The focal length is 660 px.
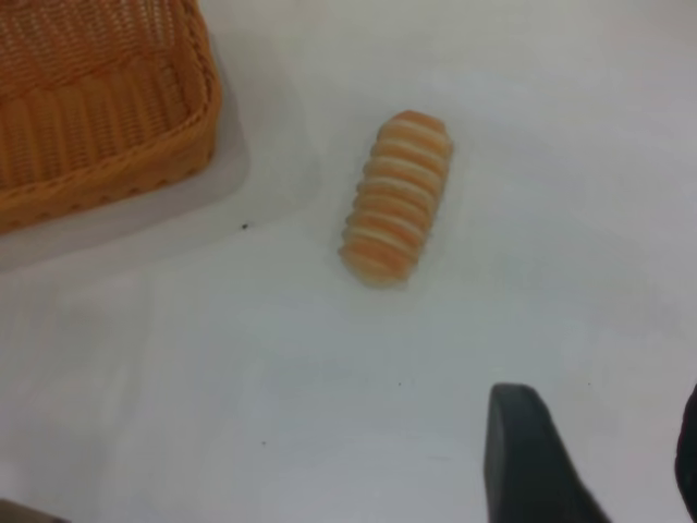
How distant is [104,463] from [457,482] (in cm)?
24.7

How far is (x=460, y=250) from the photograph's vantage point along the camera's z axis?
51.9 centimetres

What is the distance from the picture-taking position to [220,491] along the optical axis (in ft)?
1.500

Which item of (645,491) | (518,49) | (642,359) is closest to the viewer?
(645,491)

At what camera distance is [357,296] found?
50.9cm

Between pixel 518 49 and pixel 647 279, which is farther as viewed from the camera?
pixel 518 49

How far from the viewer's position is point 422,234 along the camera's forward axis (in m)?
0.497

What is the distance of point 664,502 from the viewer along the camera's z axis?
1.424 feet

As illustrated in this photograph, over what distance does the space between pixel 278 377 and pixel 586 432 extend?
218 mm

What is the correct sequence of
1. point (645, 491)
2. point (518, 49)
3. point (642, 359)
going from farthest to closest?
point (518, 49) → point (642, 359) → point (645, 491)

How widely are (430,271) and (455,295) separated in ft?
0.089

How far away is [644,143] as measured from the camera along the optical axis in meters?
0.546

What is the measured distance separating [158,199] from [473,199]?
26.1 centimetres

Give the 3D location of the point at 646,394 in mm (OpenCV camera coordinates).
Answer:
(210, 89, 463)

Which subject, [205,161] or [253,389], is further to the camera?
[205,161]

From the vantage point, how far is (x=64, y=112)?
579 mm

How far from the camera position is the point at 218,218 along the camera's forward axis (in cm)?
54.6

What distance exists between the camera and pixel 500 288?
1.652ft

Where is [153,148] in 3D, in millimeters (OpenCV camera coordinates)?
(-135, -84, 473)

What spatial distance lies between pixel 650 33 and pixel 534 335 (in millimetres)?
307

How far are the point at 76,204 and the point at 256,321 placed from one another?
0.172 metres

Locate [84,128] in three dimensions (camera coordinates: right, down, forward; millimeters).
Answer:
(-221, -119, 571)

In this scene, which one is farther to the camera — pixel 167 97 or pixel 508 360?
pixel 167 97
